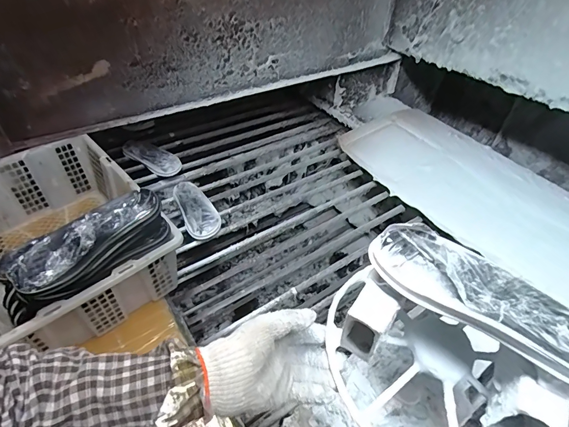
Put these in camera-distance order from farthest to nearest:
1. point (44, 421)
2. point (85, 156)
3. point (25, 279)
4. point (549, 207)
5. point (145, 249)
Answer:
point (549, 207) > point (85, 156) > point (145, 249) > point (25, 279) > point (44, 421)

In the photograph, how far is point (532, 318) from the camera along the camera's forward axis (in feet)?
1.095

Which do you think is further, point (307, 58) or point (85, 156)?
point (307, 58)

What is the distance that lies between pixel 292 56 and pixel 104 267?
2.968 feet

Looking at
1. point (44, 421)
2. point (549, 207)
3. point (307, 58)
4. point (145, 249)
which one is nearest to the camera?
point (44, 421)

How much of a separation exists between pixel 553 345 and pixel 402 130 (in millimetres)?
1086

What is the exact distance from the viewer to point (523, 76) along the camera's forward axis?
1087 millimetres

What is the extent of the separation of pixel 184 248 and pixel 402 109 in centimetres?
101.1

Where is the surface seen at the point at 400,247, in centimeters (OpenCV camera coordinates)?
(12.5, 3.7, 38.4)

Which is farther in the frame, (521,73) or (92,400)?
(521,73)

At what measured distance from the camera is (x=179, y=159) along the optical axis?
118.9 centimetres

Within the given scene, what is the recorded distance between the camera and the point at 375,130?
1303mm

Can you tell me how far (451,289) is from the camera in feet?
1.174

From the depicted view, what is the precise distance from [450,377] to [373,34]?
49.28 inches

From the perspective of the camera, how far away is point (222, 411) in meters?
0.355

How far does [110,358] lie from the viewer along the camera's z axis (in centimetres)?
36.7

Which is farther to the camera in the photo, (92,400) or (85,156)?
(85,156)

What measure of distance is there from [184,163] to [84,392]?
941 mm

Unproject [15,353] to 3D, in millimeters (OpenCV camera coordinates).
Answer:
(-269, 140, 356)

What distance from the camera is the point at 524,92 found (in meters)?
1.111

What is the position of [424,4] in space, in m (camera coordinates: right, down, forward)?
(0.479, -0.716, 1.220)

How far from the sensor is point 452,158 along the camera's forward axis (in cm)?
119.6

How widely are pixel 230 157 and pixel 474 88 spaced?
1.208 m
